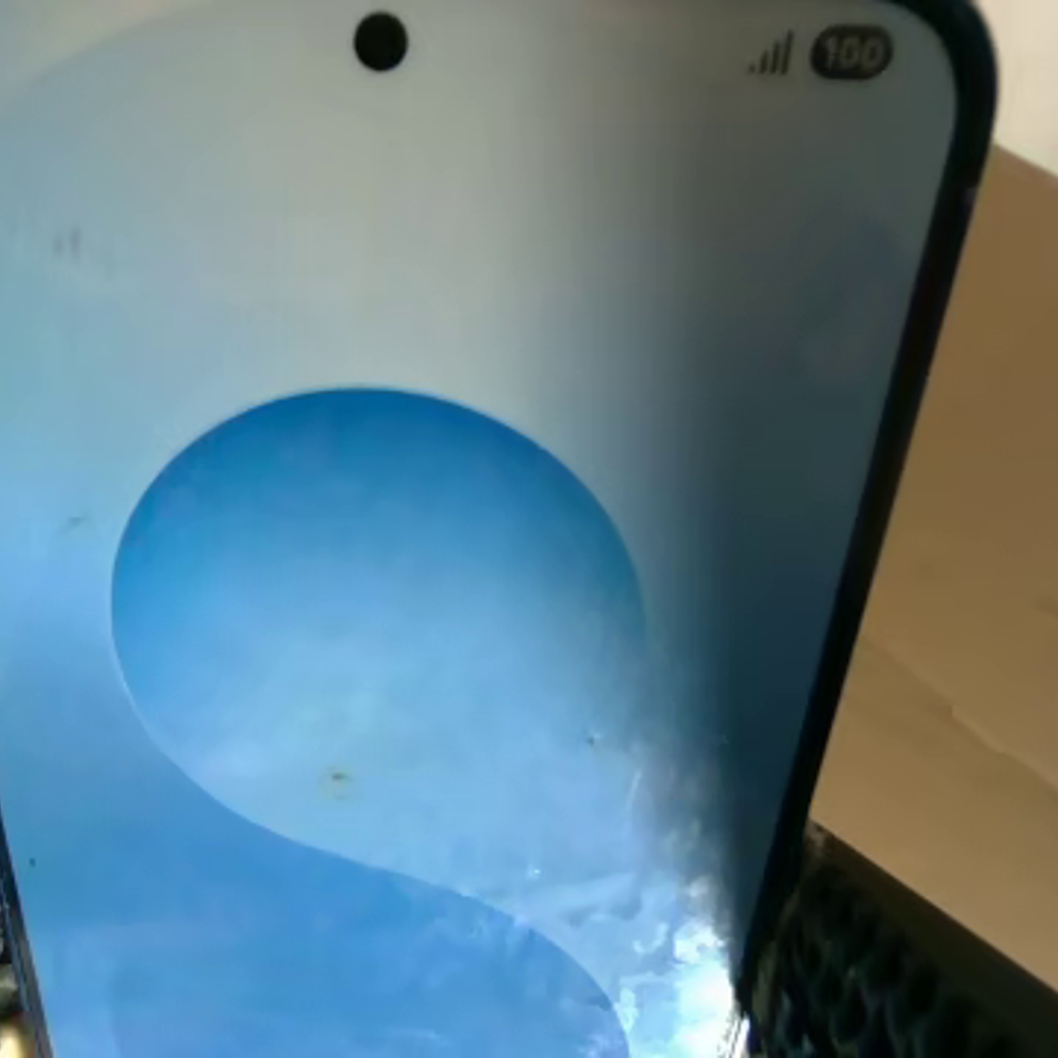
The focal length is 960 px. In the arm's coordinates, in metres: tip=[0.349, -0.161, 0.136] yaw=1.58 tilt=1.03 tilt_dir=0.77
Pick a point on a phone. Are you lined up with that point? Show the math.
Phone: pixel (409, 298)
Where the gripper would land if lowered vertically: (386, 868)
Offset right in the picture ≈ 0.025 m
Offset up in the picture ≈ 0.048 m
Picture right, in the arm's axes = (cos(yaw), sin(yaw)) = (cos(1.58), sin(1.58)) = (-0.009, 1.000)
Picture up, in the arm's axes = (-sin(yaw), cos(yaw)) = (-1.000, -0.009)
Move = offset right × picture right + offset up × picture up = 0.025 × (-0.009, 1.000) + 0.048 × (-1.000, -0.009) = (-0.048, 0.025) m
Goal = tip + move = (0.349, -0.161) + (-0.048, 0.025) = (0.301, -0.136) m
Length of the move = √((-0.048)² + 0.025²) = 0.054 m
Lined up (within 0.02 m)? 0.054 ≥ 0.02, so no
